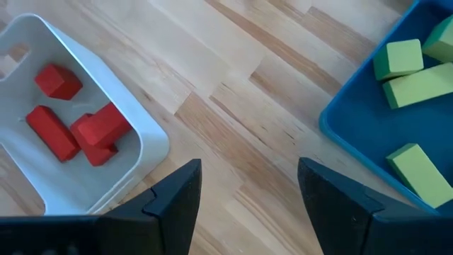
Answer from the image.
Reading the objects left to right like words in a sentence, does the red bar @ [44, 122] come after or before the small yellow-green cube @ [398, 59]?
before
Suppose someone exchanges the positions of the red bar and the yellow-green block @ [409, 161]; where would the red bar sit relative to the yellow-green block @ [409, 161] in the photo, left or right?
right
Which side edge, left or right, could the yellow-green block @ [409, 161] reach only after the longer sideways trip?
left
